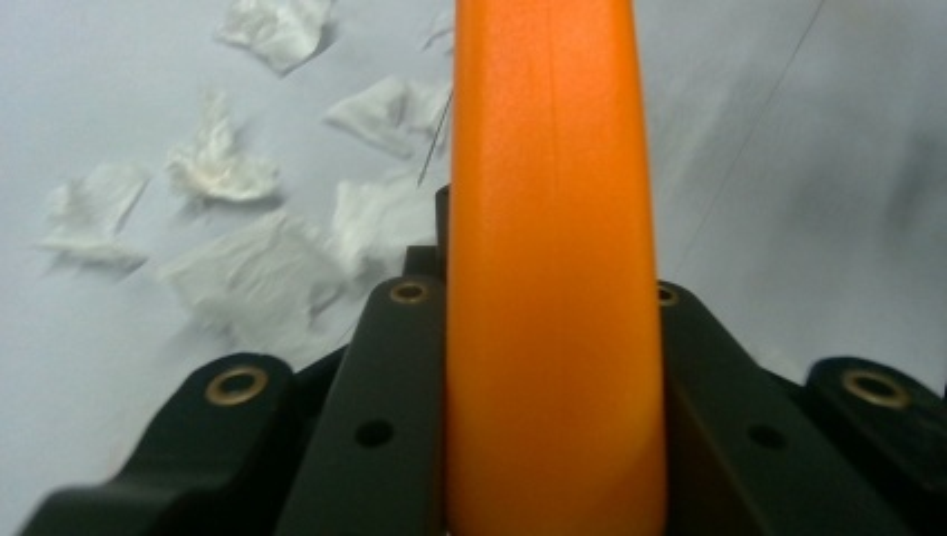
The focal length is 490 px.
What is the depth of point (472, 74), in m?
0.072
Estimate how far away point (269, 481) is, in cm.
6.0
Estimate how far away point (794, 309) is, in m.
0.198
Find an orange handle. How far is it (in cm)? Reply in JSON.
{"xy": [555, 351], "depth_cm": 6.2}
